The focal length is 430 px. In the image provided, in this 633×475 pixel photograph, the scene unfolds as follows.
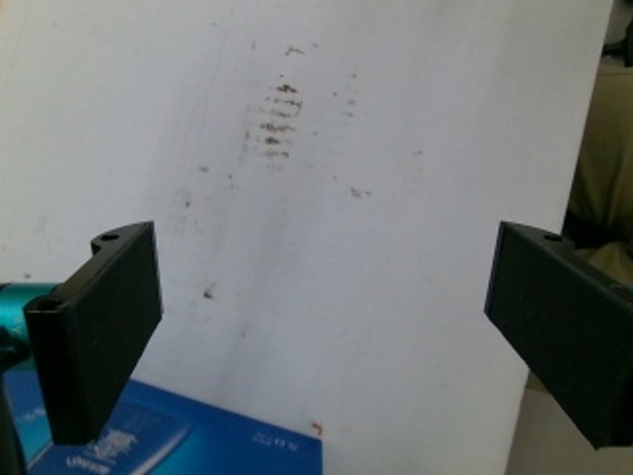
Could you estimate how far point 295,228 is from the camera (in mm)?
346

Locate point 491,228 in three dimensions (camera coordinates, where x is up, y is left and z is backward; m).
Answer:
(0.007, -0.137, -0.348)

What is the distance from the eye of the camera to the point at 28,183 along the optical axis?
34.6 centimetres

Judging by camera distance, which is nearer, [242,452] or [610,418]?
[610,418]

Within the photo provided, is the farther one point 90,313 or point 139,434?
point 139,434

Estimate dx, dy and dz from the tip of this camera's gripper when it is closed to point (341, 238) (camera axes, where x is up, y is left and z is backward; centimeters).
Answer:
(0.7, -1.8, -23.2)

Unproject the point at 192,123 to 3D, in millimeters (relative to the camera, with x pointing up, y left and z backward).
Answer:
(95, 103, -350)

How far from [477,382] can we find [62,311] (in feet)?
1.11

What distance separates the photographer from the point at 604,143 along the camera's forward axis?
49.0cm

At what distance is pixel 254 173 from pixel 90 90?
6.27 inches

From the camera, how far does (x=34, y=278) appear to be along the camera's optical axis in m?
0.34

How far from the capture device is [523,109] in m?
0.35

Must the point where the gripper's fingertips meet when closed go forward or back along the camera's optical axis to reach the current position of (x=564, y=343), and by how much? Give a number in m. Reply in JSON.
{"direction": "back", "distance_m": 0.028}

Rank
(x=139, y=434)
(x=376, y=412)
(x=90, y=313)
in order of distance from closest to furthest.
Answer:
(x=90, y=313) < (x=139, y=434) < (x=376, y=412)

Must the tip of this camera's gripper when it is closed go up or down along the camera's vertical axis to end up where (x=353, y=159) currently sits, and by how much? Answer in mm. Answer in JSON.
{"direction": "up", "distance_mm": 71}

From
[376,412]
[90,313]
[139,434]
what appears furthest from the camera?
[376,412]

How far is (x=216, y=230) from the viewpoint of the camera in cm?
34.6

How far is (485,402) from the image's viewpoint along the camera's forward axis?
0.34m

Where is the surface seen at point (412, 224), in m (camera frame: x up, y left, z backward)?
(0.010, -0.075, -0.347)

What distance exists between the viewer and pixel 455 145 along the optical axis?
0.35 metres

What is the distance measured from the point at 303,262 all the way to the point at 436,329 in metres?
0.12

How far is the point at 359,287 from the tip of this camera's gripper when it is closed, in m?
0.23

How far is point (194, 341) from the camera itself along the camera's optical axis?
34.1 centimetres

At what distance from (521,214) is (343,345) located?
17.4 centimetres

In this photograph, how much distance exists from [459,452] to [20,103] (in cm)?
46.1

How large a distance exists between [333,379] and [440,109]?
0.759 feet
